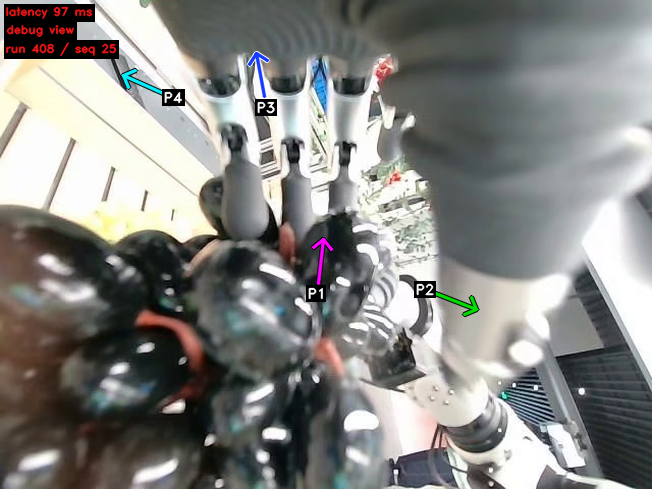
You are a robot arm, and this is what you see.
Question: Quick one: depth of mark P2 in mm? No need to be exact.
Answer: 74

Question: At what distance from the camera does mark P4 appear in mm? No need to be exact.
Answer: 670

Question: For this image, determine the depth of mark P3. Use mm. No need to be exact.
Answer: 76

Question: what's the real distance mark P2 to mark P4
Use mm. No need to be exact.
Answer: 859

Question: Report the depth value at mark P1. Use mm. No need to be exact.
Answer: 107

